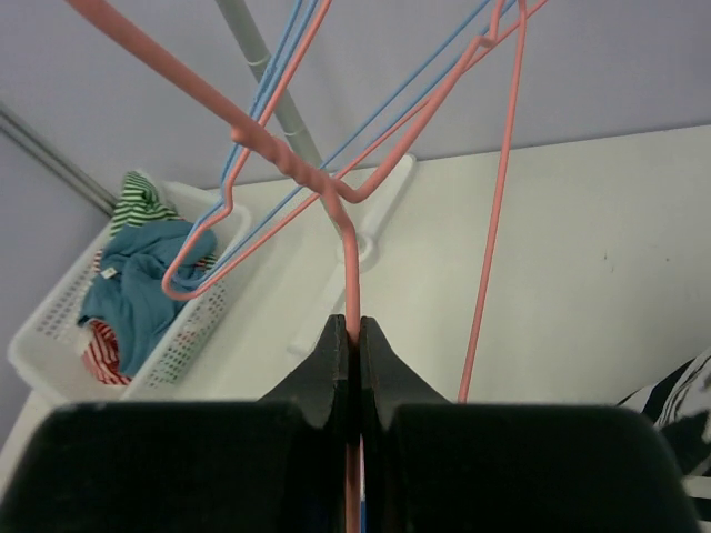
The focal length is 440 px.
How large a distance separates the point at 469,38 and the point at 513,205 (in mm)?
229

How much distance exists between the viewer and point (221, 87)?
63.2 cm

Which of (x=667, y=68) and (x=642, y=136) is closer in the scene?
(x=667, y=68)

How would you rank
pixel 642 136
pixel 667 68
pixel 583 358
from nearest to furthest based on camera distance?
pixel 583 358, pixel 667 68, pixel 642 136

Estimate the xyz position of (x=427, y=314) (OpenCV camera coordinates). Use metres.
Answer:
(0.088, 0.057, 0.573)

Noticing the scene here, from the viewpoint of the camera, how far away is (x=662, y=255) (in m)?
0.521

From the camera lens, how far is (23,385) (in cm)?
74.1

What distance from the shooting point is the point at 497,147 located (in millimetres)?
676

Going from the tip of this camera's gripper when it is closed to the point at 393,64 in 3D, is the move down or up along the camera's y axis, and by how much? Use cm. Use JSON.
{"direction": "up", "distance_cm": 29.2}

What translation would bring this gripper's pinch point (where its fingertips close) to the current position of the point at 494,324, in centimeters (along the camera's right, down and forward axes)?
(16.9, 4.7, 39.0)

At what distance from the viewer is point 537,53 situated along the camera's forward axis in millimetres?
536

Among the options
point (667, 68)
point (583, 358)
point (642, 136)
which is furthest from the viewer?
point (642, 136)

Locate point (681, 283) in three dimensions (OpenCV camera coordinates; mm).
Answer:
(373, 14, 499)

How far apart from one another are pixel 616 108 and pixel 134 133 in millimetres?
749

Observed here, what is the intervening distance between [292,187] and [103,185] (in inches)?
16.16

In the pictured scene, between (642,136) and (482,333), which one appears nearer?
(482,333)

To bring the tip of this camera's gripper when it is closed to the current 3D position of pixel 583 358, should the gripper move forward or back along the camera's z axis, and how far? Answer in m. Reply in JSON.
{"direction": "forward", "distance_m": 0.340}

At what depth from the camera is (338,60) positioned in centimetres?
57.4

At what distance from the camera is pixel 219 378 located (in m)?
0.617

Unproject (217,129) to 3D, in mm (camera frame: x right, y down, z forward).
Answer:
(-233, -232, 707)

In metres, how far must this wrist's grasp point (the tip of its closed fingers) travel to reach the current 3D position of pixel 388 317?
0.442

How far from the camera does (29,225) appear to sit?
76.8 cm

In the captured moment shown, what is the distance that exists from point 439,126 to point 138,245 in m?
0.480

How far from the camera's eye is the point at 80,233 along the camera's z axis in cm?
86.2

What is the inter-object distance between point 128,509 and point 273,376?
23.07 inches

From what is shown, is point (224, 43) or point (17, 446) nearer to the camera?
point (224, 43)

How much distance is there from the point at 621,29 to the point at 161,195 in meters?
0.669
